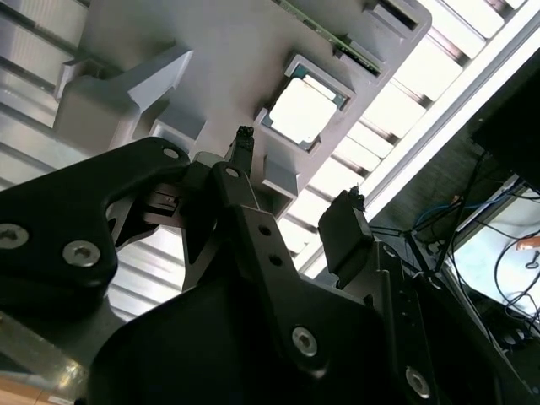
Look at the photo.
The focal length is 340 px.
Looking through the camera, the spot at (241,112) is about 27.9 centimetres away.
Between the spot at (196,35) and the spot at (163,249), the greater distance from the camera belongs to the spot at (163,249).
Of the spot at (235,315) and the spot at (307,228), the one farther from the camera is the spot at (307,228).
The estimated depth of the spot at (409,96) from the camera is 27.8 centimetres.
The camera is separated from the spot at (142,119) by 28.5 centimetres.
The distance separating the spot at (196,35) and the spot at (307,228) is roughly 20.9 centimetres.
